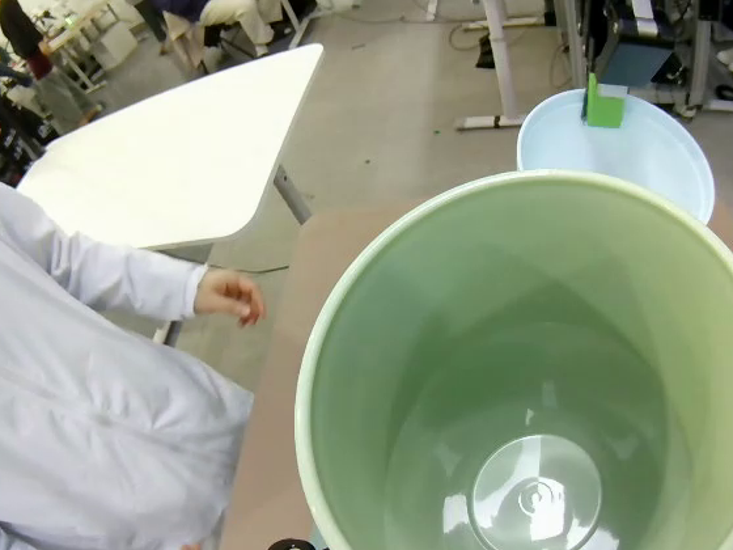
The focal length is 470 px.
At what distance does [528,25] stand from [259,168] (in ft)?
7.801

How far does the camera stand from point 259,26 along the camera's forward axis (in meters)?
2.912

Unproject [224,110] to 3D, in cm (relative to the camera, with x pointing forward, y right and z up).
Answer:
(101.8, -32.6, 38.1)

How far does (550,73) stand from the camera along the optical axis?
211.4cm

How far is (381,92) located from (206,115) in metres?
1.638

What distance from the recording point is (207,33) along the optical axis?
334.5 cm

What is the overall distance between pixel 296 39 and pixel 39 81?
2453 mm

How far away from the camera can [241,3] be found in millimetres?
2715

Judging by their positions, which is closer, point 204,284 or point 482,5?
point 204,284

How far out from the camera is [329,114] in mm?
2489

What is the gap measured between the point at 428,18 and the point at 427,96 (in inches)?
37.97

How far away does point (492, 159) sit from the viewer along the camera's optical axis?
192.4cm

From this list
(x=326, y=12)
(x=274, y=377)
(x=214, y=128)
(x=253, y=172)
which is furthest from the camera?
(x=326, y=12)

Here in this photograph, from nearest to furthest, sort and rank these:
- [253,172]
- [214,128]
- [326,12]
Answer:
1. [253,172]
2. [214,128]
3. [326,12]

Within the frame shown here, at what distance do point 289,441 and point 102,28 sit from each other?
19.658 ft

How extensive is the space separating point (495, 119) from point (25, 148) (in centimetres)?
280.3

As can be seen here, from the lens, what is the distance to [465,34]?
8.588 feet

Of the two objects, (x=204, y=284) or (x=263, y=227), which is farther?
(x=263, y=227)

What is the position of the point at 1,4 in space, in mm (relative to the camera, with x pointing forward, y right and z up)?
(2660, -3070, 2342)

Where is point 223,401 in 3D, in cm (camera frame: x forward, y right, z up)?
(55.1, -17.6, -15.5)

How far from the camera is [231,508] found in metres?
0.453

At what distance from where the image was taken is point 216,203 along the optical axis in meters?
0.823

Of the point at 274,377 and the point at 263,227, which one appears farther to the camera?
the point at 263,227
